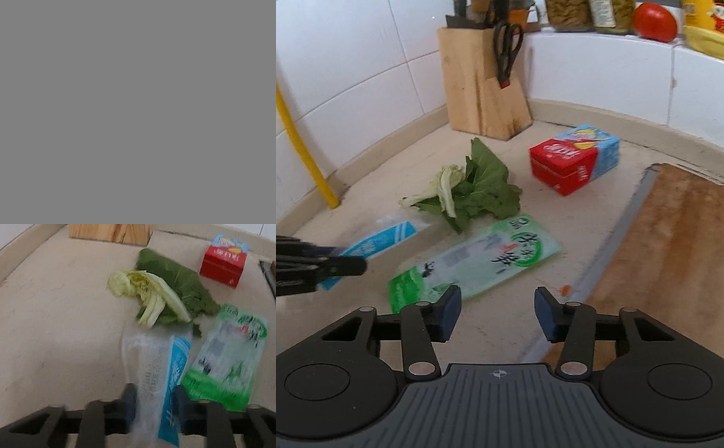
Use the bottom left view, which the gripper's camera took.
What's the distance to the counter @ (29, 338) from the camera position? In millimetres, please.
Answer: 241 mm
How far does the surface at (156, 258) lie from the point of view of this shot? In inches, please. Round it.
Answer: 13 in
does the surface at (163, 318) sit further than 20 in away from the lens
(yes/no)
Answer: no
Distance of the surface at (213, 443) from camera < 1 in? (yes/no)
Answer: no
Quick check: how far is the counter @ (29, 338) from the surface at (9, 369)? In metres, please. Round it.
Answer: 0.04 m
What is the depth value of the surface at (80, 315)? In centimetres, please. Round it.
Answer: 27 cm
